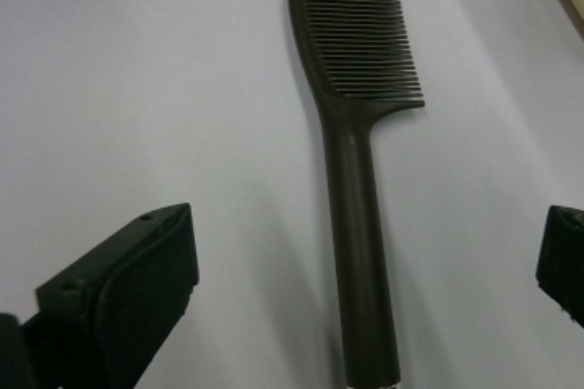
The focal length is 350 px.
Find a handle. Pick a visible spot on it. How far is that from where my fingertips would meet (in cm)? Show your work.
Where the fingertips would meet: pixel (364, 214), depth ≈ 11.2 cm
Handle: pixel (369, 344), depth ≈ 12.4 cm
Forward = object depth - fingertip depth = 12.4 - 11.2 = 1.2 cm
Right of the fingertips ≈ 0.3 cm
Down from the fingertips ≈ 4.7 cm
Straight-line distance = sqrt(forward^2 + right^2 + down^2) = sqrt(1.2^2 + 0.3^2 + 4.7^2) = 4.9 cm
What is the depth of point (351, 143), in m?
0.14
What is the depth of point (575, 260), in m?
0.08
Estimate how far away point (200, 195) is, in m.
0.14
